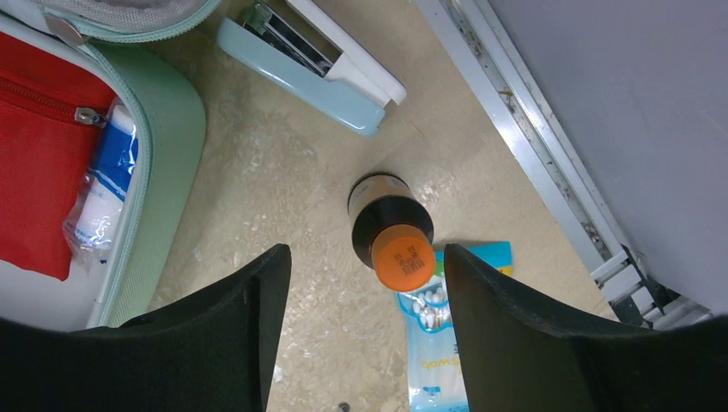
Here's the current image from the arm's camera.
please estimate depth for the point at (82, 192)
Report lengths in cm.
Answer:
~20.2 centimetres
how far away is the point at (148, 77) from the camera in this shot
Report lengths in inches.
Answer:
~6.7 inches
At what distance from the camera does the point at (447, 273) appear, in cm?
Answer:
~14.4 centimetres
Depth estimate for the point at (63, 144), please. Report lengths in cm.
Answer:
~19.8 centimetres
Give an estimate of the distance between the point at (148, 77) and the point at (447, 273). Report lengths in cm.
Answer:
~16.0 centimetres
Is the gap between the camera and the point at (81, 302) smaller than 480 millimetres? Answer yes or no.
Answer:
yes
